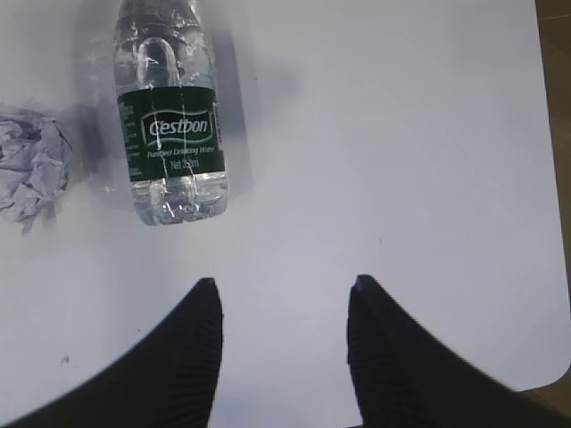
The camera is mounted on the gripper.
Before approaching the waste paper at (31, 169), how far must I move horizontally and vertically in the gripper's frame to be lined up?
left: 148 mm, then down: 21 mm
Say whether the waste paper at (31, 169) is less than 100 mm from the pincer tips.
no
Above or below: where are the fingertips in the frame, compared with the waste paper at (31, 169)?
below
